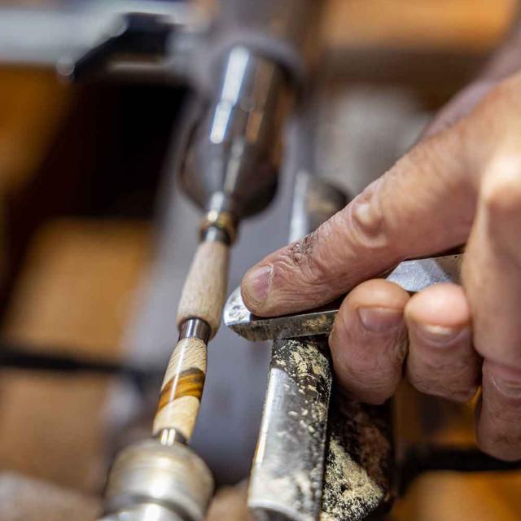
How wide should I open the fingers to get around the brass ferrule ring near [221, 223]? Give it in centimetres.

1.3 cm

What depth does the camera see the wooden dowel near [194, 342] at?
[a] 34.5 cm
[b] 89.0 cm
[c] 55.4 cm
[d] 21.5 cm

a

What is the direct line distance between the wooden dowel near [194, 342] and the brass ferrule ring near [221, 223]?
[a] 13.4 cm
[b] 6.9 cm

b

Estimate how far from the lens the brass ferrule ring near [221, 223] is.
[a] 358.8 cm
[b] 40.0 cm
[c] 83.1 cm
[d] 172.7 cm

b

